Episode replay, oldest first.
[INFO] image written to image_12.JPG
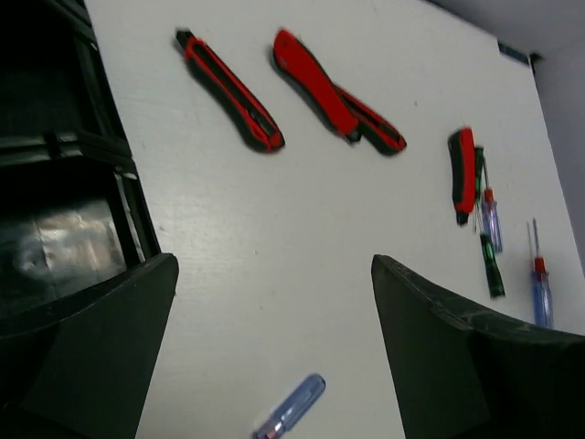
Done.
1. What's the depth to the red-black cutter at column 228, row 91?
37.5 centimetres
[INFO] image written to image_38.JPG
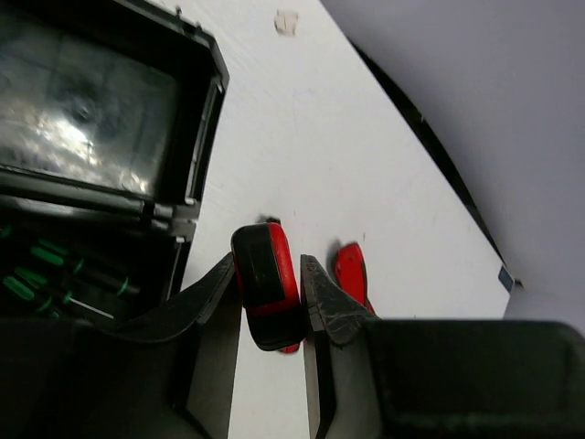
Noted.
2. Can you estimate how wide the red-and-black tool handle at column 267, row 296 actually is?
1.9 centimetres
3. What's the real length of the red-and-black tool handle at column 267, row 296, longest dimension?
4.5 centimetres
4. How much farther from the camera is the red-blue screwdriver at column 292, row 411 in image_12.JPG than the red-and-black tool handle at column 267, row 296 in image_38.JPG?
22.2 centimetres
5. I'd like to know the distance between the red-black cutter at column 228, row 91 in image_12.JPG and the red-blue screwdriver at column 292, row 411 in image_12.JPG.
32.6 centimetres
